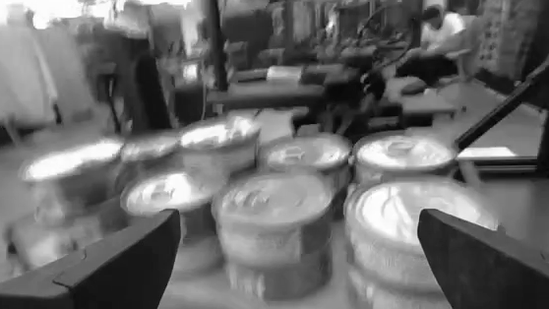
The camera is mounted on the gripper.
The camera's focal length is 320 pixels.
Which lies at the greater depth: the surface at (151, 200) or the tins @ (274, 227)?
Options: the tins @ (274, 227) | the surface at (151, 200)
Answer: the surface at (151, 200)
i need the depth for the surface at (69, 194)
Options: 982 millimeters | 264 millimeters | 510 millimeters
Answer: 264 millimeters
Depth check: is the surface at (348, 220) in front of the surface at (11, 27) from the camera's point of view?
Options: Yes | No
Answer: Yes
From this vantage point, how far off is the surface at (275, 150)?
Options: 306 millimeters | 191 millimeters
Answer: 306 millimeters
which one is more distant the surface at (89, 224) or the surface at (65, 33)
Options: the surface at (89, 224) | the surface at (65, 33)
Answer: the surface at (65, 33)
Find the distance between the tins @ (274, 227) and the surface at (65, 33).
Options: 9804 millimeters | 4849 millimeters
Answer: 4849 millimeters
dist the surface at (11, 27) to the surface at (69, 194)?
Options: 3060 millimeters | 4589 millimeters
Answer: 4589 millimeters
